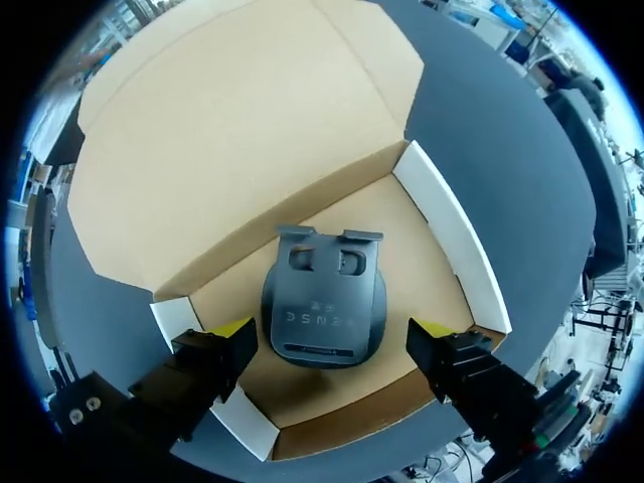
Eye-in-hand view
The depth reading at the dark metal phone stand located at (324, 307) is 0.120 m.
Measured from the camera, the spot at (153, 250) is 0.097 m away.
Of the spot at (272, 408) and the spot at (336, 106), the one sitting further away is the spot at (272, 408).
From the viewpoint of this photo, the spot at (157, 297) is 0.109 m away.
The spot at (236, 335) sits 0.085 m from the camera.
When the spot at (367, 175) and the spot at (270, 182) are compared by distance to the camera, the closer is the spot at (270, 182).
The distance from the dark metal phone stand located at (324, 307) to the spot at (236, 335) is 0.053 m.
